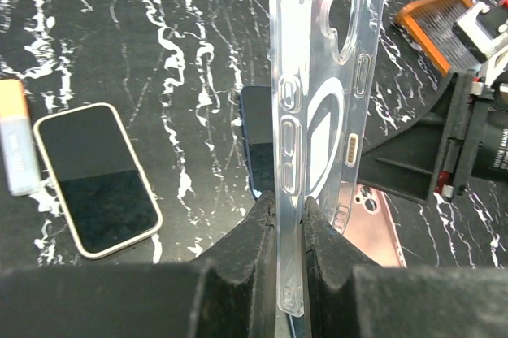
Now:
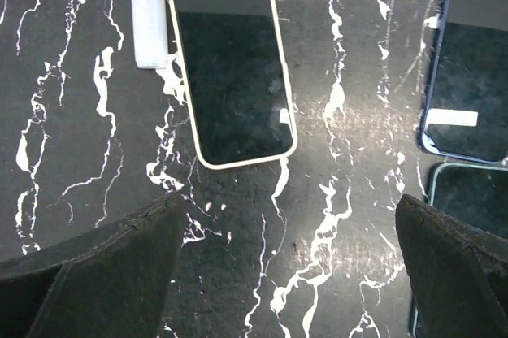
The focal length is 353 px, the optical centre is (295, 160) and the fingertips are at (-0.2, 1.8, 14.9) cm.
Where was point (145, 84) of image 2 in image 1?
[21, 208]
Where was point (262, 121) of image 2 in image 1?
[131, 209]
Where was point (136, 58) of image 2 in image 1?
[11, 189]
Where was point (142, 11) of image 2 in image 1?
[13, 153]
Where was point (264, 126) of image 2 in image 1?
[133, 213]
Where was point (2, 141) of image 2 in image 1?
out of view
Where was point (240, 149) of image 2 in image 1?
[116, 235]
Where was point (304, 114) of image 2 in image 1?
[163, 199]
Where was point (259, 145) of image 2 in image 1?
[132, 227]
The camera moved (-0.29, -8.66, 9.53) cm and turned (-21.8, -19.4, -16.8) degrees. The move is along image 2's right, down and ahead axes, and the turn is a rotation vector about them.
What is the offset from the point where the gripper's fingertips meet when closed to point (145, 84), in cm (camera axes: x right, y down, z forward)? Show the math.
Same point in image 1: (21, 208)
Lens distortion: small
With the camera's turn undone = (21, 208) rotated by (21.8, 19.4, 16.8) degrees = (184, 19)
Disparity in y = 19 - 84 = -65 px
Pixels from centre = 19 - 160 = -141 px
Depth = (focal length * move down - pixels from centre * move ahead) / disparity = (353 * (-8.66) - (-141) * 9.53) / (-65) = (-3056.98 - (-1343.73)) / (-65) = -1713.25 / (-65) = 26.4 cm
Right of the camera = (x - centre x) * depth / focal length = (145 - 295) * 26.4 / 353 = -11.2 cm
Down from the camera = (y - centre y) * depth / focal length = (84 - 160) * 26.4 / 353 = -5.7 cm
From the fingertips = (right, down, depth) - fingertips = (-11.2, -5.7, 26.4) - (-0.2, 1.8, 14.9) = (-11.0, -7.5, 11.5) cm
Between the fingers? no
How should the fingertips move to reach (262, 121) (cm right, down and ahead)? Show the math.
Same point in image 1: (131, 209)
Lens distortion: small
With the camera's turn undone = (131, 209) rotated by (21.8, 19.4, 16.8) degrees = (270, 44)
Disparity in y = 44 - 121 = -77 px
Pixels from centre = 44 - 160 = -116 px
Depth = (focal length * move down - pixels from centre * move ahead) / disparity = (353 * (-8.66) - (-116) * 9.53) / (-77) = (-3056.98 - (-1105.48)) / (-77) = -1951.5 / (-77) = 25.3 cm
Right of the camera = (x - centre x) * depth / focal length = (262 - 295) * 25.3 / 353 = -2.4 cm
Down from the camera = (y - centre y) * depth / focal length = (121 - 160) * 25.3 / 353 = -2.8 cm
From the fingertips = (right, down, depth) - fingertips = (-2.4, -2.8, 25.3) - (-0.2, 1.8, 14.9) = (-2.2, -4.6, 10.4) cm
Between the fingers? no
